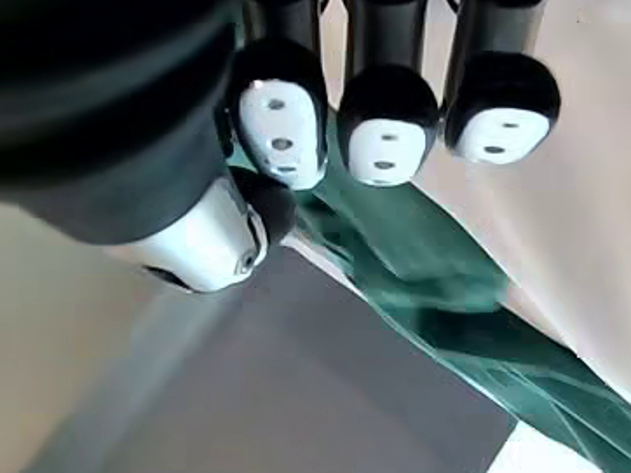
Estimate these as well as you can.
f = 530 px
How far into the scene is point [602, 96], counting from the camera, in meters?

Its depth is about 0.192 meters.

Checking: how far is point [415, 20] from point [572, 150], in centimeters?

Looks like 15.3 centimeters.

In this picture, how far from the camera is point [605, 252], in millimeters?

Maybe 242 millimeters.

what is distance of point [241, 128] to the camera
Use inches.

Around 4.5 inches.

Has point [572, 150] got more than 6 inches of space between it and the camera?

Yes

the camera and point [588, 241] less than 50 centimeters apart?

Yes

